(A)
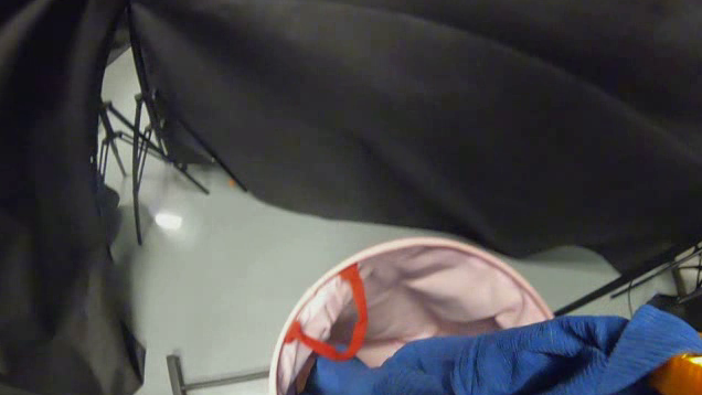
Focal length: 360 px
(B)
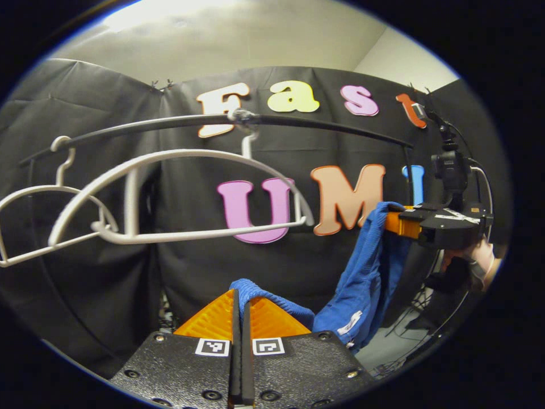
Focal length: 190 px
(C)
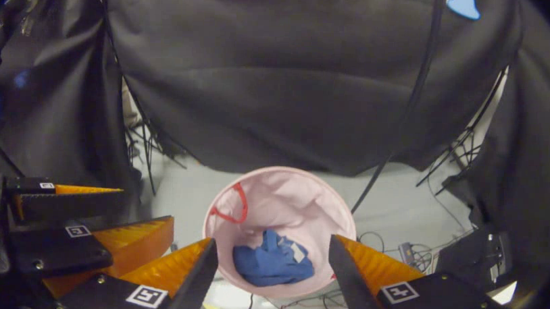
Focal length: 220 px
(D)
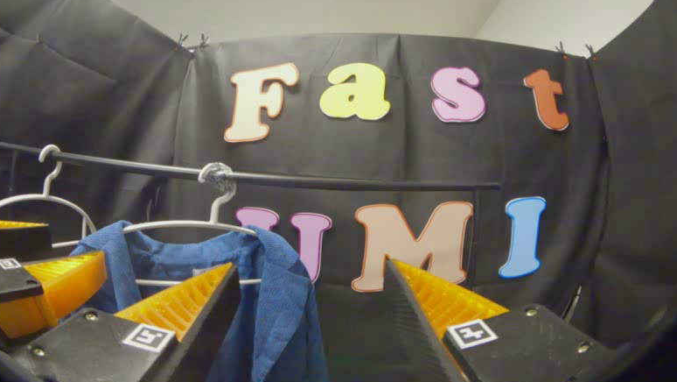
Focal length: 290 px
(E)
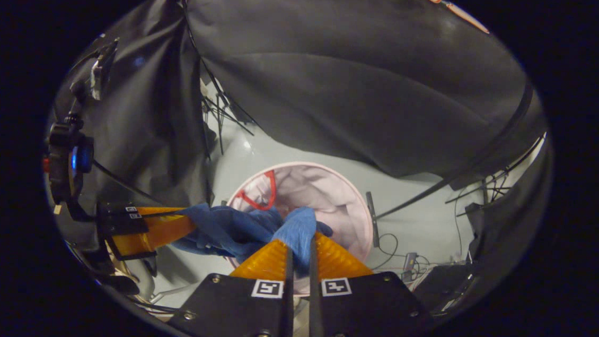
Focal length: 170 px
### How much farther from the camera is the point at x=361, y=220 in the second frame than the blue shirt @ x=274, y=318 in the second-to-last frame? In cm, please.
32.6 cm

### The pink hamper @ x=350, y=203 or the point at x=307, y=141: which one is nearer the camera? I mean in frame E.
the pink hamper @ x=350, y=203

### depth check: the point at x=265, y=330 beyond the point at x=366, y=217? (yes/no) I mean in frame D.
no

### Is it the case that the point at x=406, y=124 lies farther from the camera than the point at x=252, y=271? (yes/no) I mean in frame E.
yes

